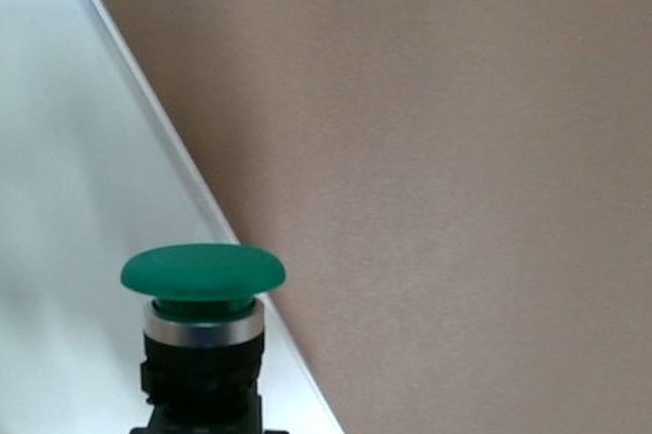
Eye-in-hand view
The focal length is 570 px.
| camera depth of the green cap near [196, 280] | 12 centimetres |
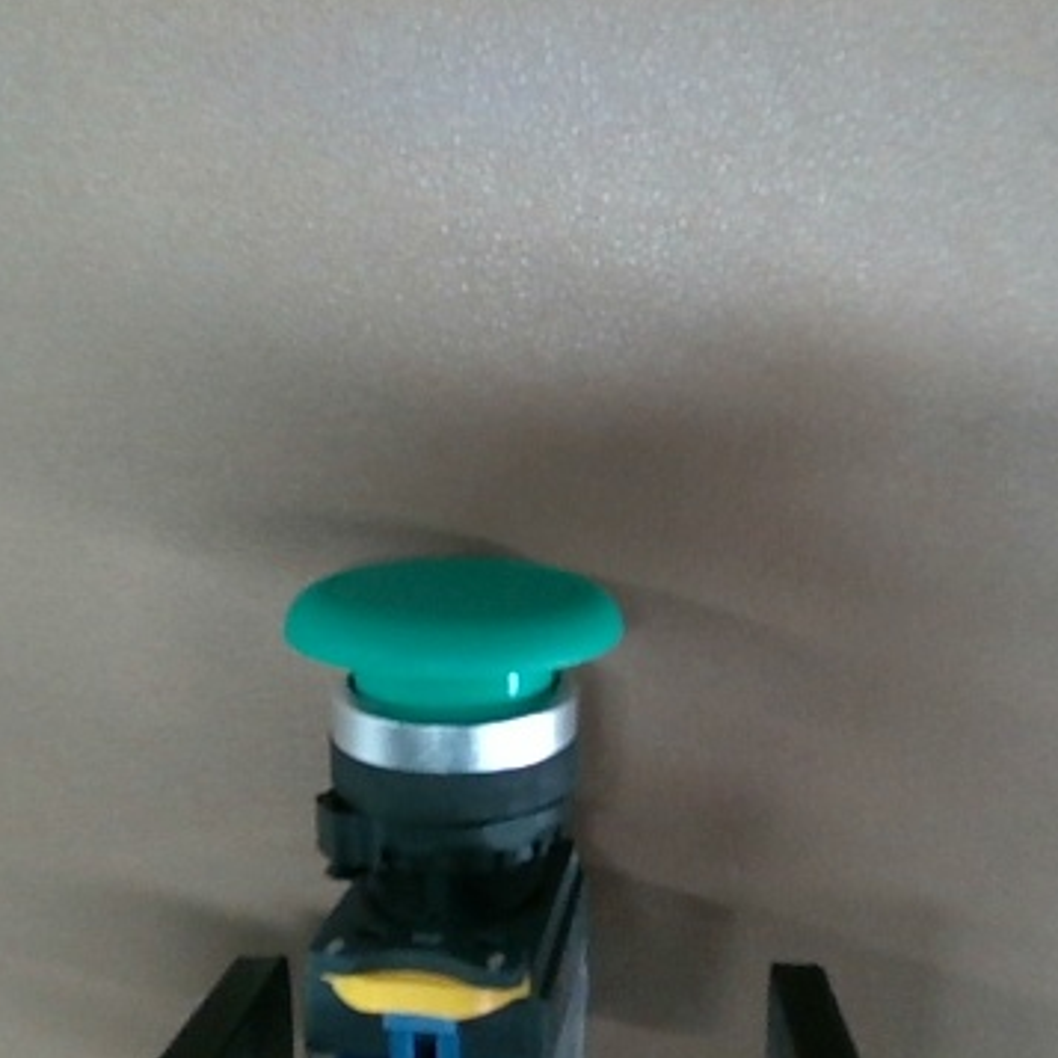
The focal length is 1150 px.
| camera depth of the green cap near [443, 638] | 12 centimetres |
